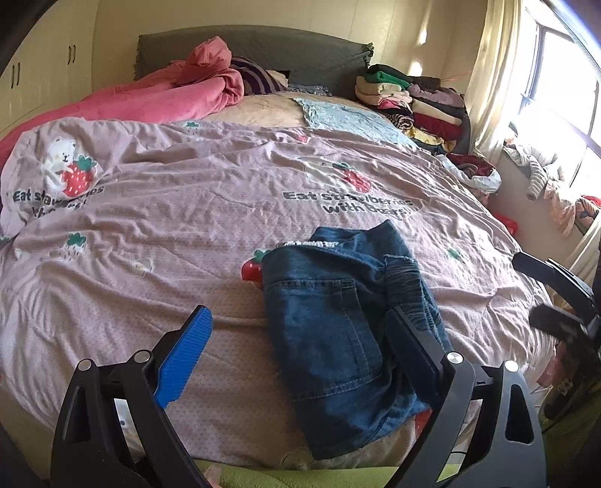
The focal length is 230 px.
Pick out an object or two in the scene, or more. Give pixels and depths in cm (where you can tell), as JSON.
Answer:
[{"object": "pink blanket", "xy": [180, 94], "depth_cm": 60.3}, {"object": "pink strawberry quilt", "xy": [169, 225], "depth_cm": 27.7}, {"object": "curtain", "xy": [496, 75]}, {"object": "blue denim pants", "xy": [349, 323], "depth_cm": 17.8}, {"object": "striped pillow", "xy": [259, 81], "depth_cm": 120.7}]

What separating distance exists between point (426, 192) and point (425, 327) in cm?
39.0

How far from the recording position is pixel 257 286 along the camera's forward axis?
22.9 cm

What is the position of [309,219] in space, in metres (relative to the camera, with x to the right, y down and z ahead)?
(0.016, -0.039, 0.329)

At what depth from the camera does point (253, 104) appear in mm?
952

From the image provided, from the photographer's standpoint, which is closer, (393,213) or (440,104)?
(393,213)

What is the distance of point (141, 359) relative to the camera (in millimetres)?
63

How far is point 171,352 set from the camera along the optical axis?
0.071m

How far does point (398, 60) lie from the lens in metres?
1.659

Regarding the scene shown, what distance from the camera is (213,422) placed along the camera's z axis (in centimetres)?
14.0

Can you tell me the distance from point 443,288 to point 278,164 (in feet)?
1.205

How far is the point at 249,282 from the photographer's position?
0.758ft

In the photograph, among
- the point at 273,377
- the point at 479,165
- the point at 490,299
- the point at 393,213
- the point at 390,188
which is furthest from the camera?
the point at 479,165

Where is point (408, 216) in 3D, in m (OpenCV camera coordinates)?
(0.205, -0.057, 0.396)

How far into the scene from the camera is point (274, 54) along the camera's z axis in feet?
4.720

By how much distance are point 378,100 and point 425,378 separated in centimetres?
188.8

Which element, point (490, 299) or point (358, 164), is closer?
point (490, 299)

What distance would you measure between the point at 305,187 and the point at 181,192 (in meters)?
0.207
